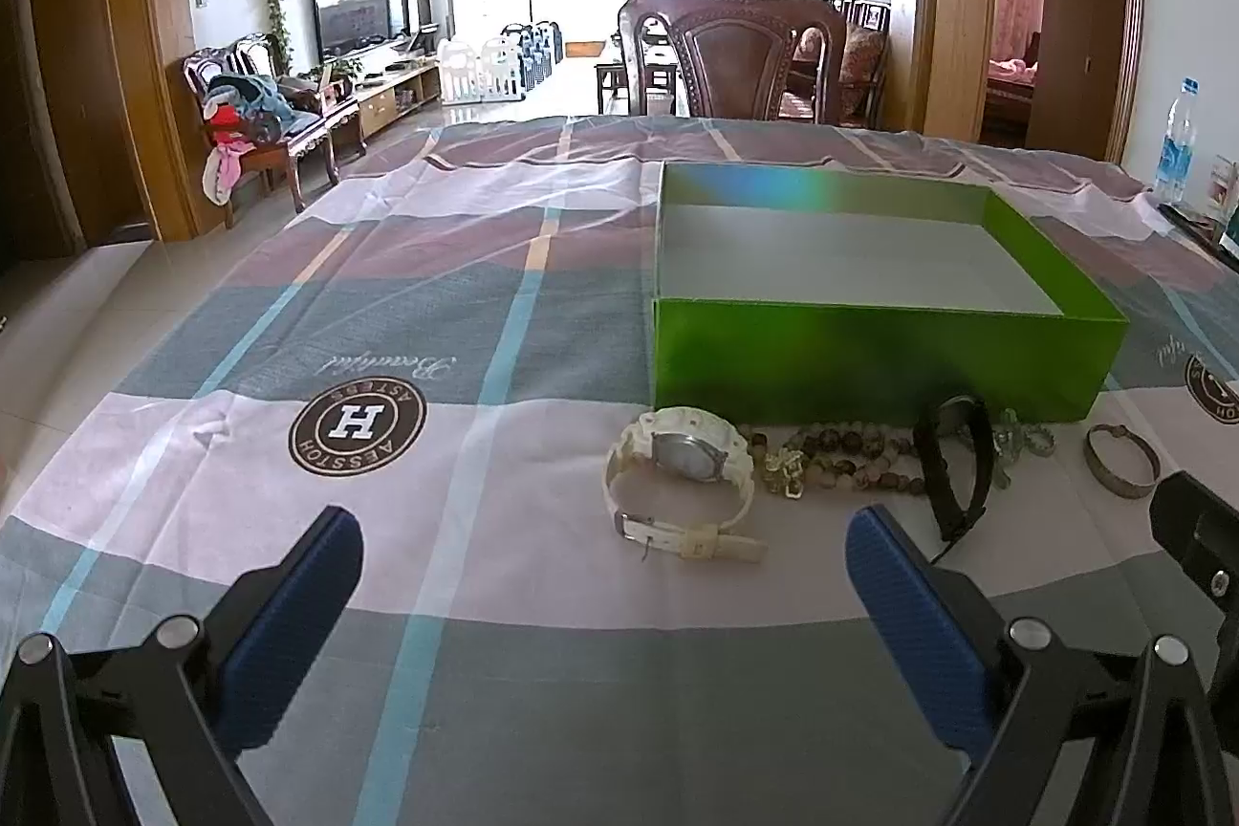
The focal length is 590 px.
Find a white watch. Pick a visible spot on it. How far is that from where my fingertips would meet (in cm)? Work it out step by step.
Where the fingertips would meet: at (601, 495), depth ≈ 13.1 cm
White watch: at (694, 445), depth ≈ 24.2 cm
Ahead = object depth − fingertip depth = 24.2 − 13.1 = 11.1 cm
Right of the fingertips ≈ 3.9 cm
Down from the fingertips ≈ 0.8 cm
Straight-line distance = √(ahead² + right² + down²) = √(11.1² + 3.9² + 0.8²) = 11.8 cm
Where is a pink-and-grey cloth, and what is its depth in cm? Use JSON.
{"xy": [540, 729], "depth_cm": 16.9}
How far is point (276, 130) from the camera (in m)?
2.483
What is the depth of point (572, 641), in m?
0.198
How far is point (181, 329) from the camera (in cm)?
39.2
